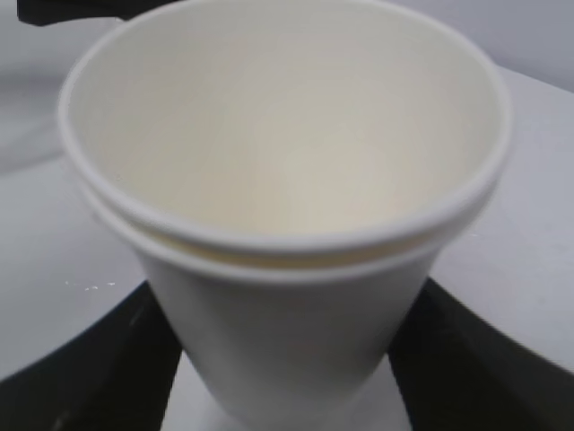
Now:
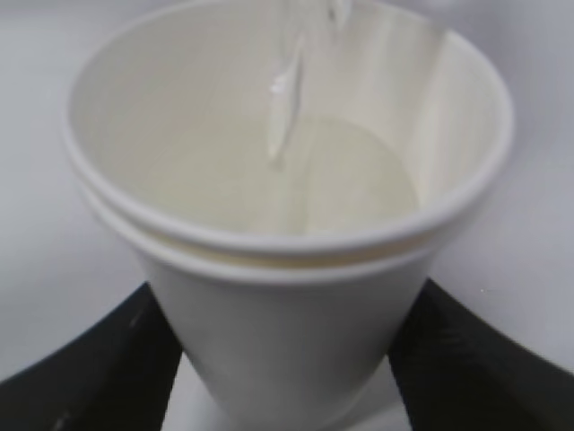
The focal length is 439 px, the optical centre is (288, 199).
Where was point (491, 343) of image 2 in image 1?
on the gripper
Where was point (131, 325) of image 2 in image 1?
on the gripper
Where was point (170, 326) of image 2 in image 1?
on the gripper
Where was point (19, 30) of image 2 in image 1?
out of view
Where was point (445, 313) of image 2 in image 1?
on the gripper
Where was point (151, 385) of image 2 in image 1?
on the gripper
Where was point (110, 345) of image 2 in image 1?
on the gripper
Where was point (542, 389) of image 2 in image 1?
on the gripper
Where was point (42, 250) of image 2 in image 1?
out of view
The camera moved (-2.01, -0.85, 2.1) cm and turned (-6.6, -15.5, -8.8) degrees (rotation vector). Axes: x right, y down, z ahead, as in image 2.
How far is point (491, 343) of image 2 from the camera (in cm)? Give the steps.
Match in image 1: it moves with the camera, so can't triangulate
Depth: about 8.0 cm
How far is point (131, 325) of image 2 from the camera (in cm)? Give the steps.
Match in image 1: it moves with the camera, so can't triangulate
Depth: about 8.6 cm
